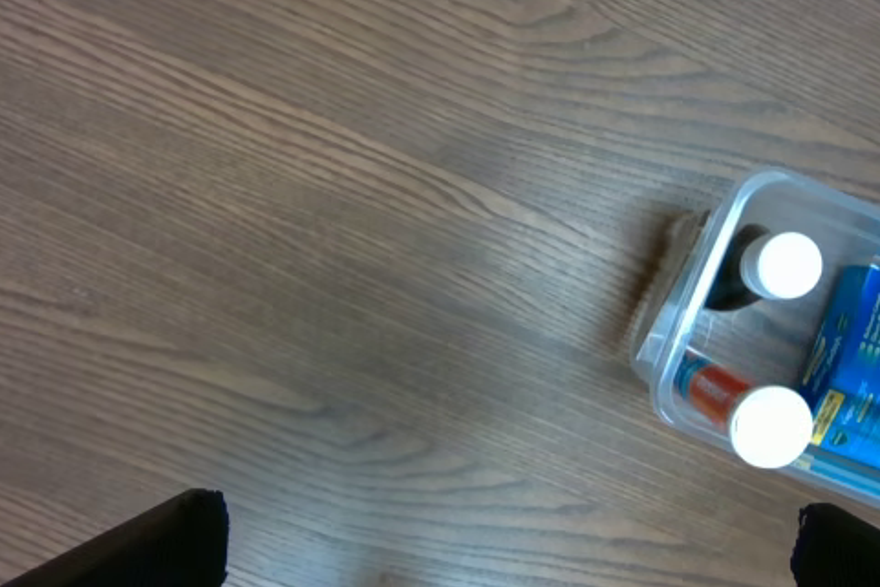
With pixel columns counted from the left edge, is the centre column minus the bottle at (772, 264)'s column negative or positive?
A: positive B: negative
B

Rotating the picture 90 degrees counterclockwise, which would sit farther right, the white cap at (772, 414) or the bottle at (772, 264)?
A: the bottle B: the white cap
B

